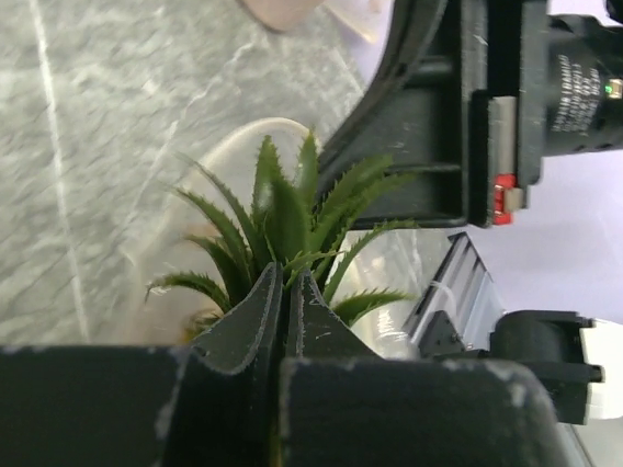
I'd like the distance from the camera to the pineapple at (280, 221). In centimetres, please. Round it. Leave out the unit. 17
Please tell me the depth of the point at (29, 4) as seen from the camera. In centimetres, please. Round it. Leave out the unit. 25
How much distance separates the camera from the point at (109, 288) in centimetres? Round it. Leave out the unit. 24
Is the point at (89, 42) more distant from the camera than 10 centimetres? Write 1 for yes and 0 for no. 1
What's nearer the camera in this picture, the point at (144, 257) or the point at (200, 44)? point at (144, 257)
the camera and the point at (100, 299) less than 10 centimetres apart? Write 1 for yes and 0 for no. 0
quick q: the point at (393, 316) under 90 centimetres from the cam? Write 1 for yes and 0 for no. 1
